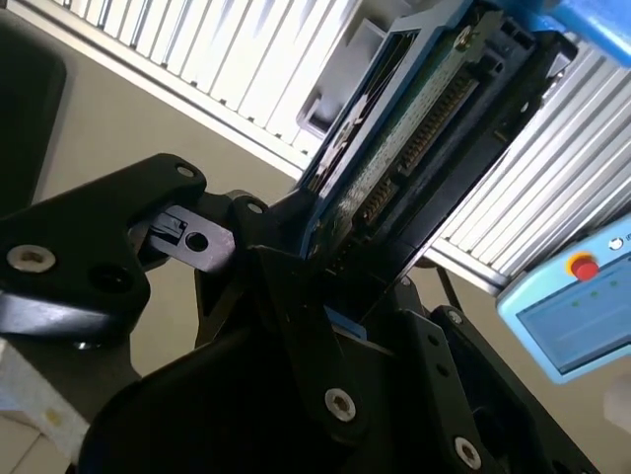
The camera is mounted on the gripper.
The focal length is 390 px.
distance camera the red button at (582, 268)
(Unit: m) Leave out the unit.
0.505
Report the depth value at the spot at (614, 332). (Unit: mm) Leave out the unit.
579
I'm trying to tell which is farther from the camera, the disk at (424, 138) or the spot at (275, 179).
spot at (275, 179)
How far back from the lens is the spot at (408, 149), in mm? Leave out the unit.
103
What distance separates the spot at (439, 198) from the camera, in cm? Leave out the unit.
10.4
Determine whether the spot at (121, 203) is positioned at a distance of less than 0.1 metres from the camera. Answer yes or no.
Yes
